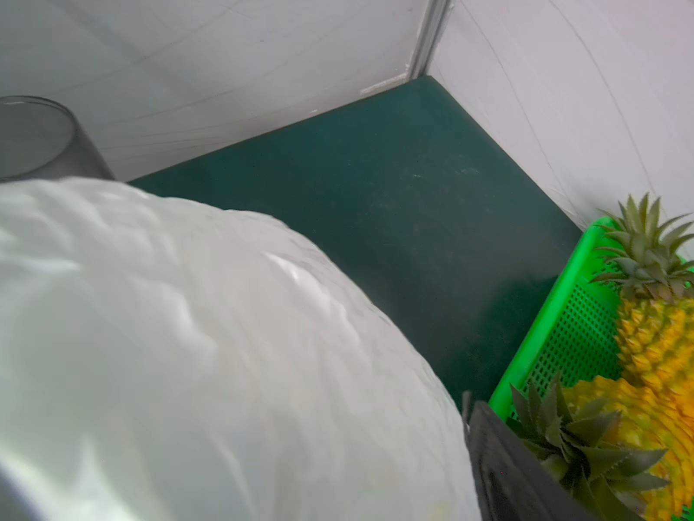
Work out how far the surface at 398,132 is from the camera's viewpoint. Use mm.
Depth: 524 millimeters.
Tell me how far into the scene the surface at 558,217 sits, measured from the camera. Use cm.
Its depth is about 49.4 centimeters.
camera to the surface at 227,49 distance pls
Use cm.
The surface at 227,49 sits about 38.1 centimeters away.
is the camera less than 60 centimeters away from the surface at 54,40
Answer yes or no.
yes
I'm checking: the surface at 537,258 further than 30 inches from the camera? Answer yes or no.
no
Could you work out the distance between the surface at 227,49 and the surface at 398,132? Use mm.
Somewhere around 288 millimeters.
